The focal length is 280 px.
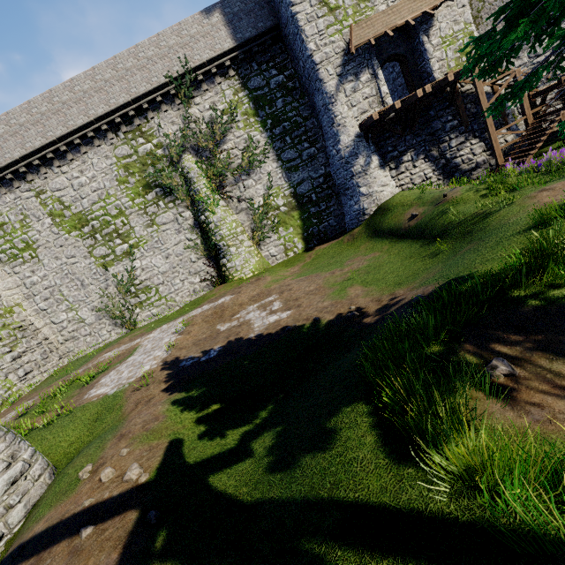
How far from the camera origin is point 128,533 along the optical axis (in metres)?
4.25

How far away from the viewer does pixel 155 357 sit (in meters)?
12.2

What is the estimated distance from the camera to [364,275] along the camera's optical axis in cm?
1211

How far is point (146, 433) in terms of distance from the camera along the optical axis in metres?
6.92

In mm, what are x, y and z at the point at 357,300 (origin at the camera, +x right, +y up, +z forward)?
(2591, -629, 9812)

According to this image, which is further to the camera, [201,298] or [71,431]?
[201,298]

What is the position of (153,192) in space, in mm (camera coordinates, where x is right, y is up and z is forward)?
(-9013, 6245, 19688)

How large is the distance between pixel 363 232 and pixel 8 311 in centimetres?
2452

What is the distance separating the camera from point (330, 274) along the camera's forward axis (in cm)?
1433

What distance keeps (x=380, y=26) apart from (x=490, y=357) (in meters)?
19.5

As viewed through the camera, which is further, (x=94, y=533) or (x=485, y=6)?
(x=485, y=6)

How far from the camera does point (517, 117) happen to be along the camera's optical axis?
2014 centimetres

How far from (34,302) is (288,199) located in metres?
19.8

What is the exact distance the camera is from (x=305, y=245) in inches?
844

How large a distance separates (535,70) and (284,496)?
5976 millimetres

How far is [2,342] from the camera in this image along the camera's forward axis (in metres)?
17.5

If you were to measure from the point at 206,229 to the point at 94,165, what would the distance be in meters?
8.40

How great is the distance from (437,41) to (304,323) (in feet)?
62.8

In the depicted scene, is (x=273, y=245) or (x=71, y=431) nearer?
(x=71, y=431)

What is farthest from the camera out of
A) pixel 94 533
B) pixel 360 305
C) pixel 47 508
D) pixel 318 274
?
pixel 318 274

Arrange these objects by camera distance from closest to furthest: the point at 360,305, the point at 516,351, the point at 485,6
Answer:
the point at 516,351 → the point at 360,305 → the point at 485,6

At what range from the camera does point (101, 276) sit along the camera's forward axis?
20484 mm

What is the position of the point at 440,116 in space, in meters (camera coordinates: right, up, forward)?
(9.90, 10.39, 17.64)
